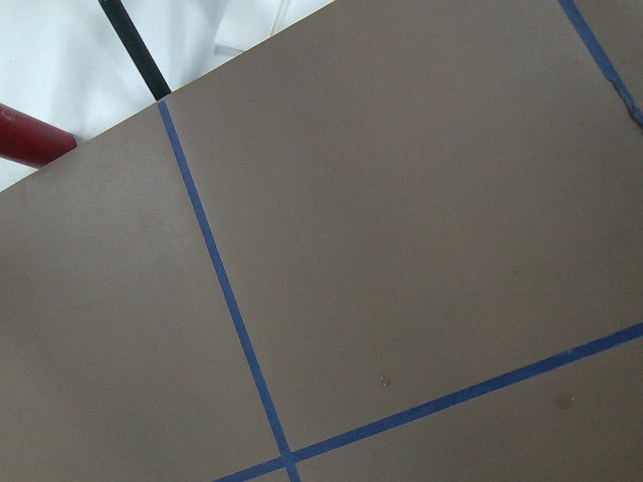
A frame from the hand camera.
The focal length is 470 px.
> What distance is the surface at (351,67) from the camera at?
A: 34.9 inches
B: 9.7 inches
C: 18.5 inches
C: 18.5 inches
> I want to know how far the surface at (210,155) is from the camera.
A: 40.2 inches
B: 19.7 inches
B: 19.7 inches
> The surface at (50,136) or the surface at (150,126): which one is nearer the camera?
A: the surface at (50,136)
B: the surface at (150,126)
B: the surface at (150,126)
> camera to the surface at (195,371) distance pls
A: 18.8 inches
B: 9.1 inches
A: 18.8 inches
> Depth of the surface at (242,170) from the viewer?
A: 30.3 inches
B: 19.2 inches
B: 19.2 inches
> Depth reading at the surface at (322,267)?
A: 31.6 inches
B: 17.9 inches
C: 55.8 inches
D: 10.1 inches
B: 17.9 inches
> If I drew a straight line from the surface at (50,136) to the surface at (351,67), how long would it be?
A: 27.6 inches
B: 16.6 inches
B: 16.6 inches
